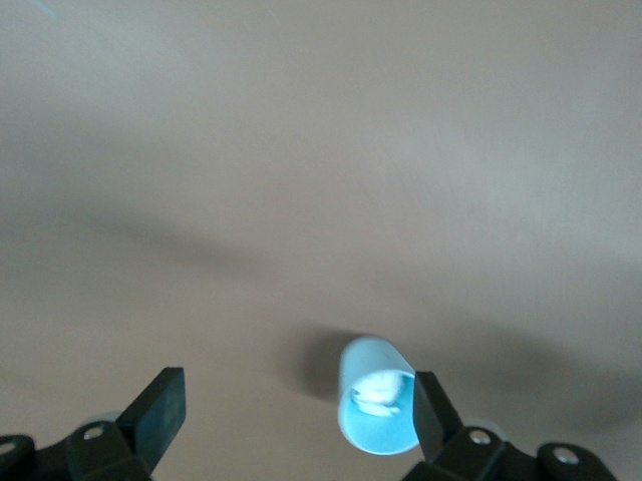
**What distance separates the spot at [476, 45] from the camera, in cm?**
About 32.7 centimeters from the camera.

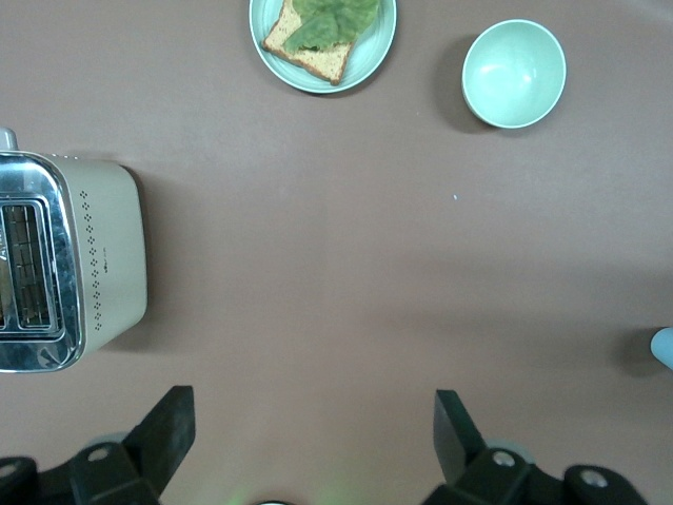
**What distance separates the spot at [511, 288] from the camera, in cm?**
About 62.8 centimeters from the camera.

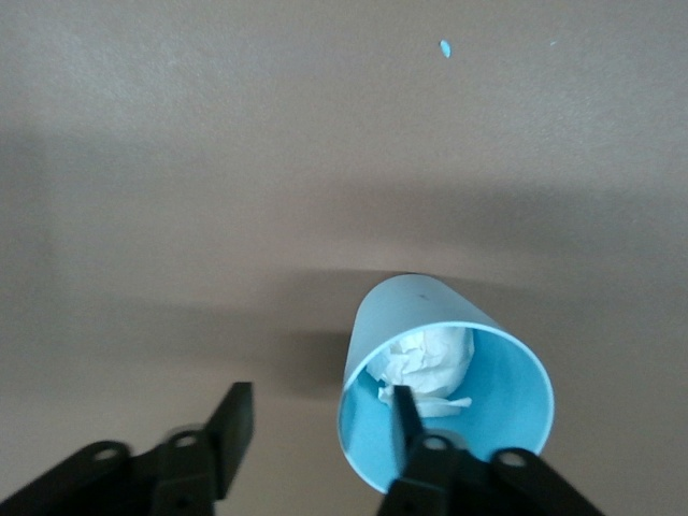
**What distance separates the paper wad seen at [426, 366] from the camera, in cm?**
About 19.2 centimeters from the camera.

